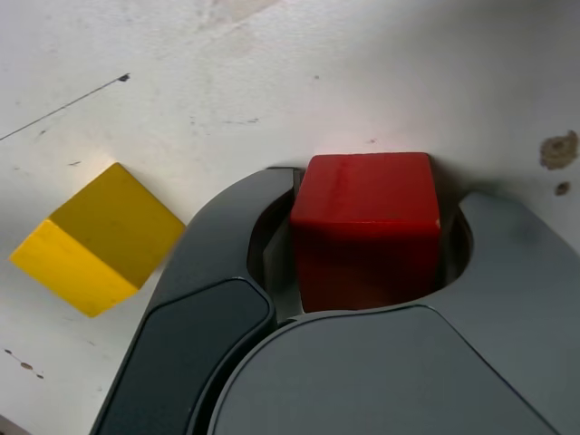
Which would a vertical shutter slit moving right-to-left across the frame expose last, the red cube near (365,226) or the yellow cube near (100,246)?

the yellow cube

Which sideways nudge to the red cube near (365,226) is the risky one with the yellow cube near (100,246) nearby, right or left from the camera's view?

left

